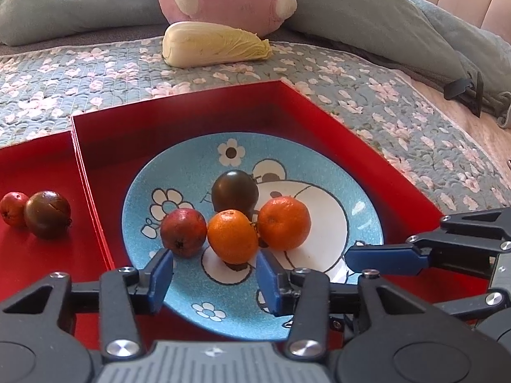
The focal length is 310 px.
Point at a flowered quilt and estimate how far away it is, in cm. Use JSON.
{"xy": [6, 100], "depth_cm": 39.2}
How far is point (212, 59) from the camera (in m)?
0.51
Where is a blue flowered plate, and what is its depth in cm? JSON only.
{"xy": [215, 296], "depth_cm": 20.2}
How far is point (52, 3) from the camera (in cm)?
56.7
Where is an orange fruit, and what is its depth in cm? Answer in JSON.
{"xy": [232, 234], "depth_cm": 20.5}
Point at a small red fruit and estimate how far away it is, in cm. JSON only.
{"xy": [184, 229], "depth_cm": 21.2}
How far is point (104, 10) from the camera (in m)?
0.62
